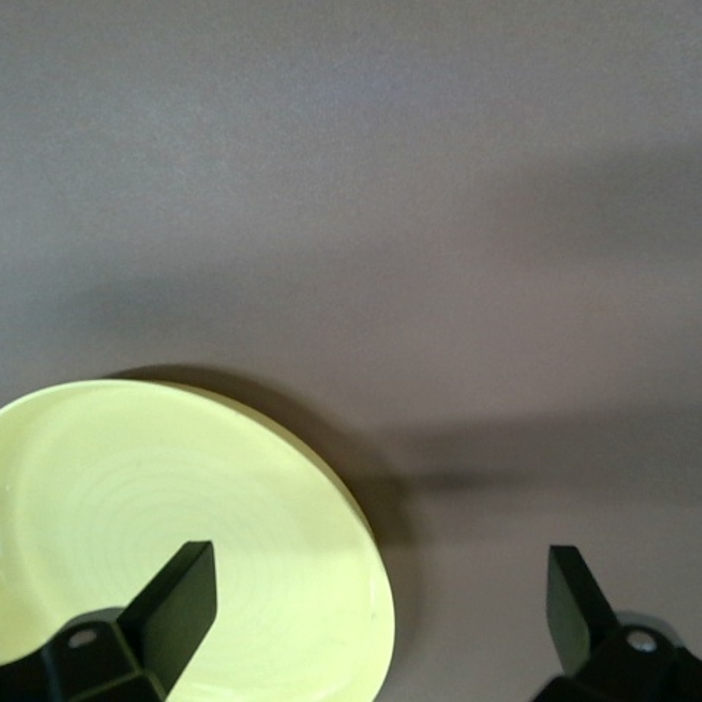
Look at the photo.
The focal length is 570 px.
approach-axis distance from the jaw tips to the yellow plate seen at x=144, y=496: 5.9 centimetres
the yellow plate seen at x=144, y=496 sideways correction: 9.9 centimetres left
